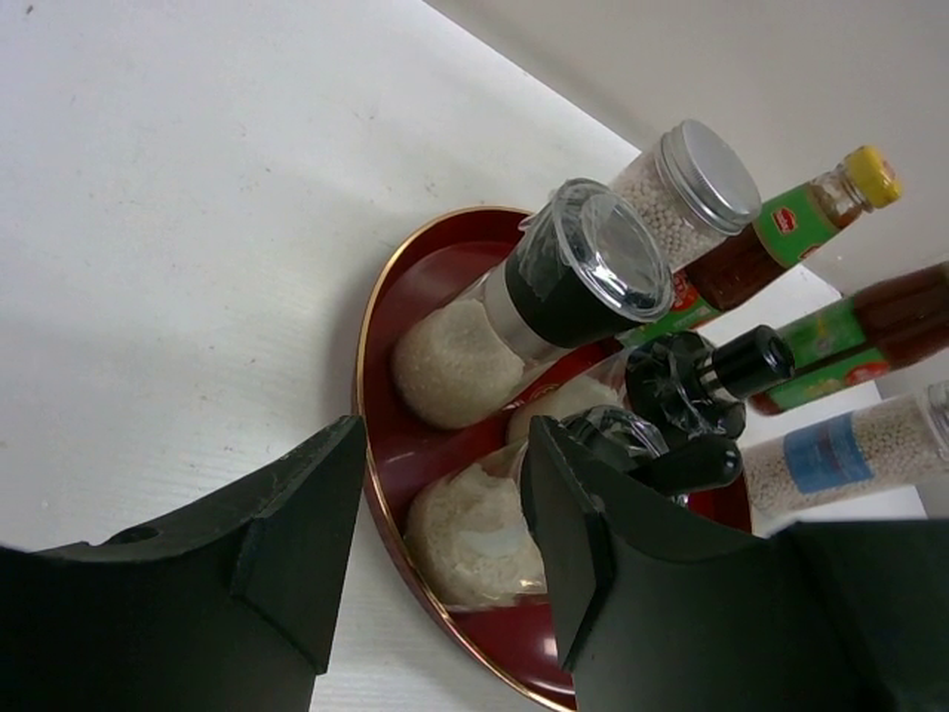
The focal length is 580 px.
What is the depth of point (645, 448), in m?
0.213
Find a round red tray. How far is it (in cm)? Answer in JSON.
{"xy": [460, 245], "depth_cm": 36.9}
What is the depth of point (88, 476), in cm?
20.7
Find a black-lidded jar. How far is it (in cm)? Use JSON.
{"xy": [587, 275], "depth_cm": 20.1}
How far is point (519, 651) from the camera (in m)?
0.274
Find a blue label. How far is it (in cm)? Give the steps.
Position in the image: (822, 453)
Opposite edges: (815, 424), (836, 487)
Size in pixels = sqrt((836 - 815)^2 + (487 - 424)^2) = 66 px
Physical size: about 4.7 cm
Depth = focal length * physical size / size in pixels = 580 * 4.7 / 66 = 41.3 cm
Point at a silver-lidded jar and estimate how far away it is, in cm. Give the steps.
Position in the image: (690, 186)
Opposite edges: (655, 146), (724, 239)
Size in pixels = sqrt((724 - 655)^2 + (239 - 146)^2) = 116 px
Physical size: about 5.4 cm
Depth = focal length * physical size / size in pixels = 580 * 5.4 / 116 = 27.0 cm
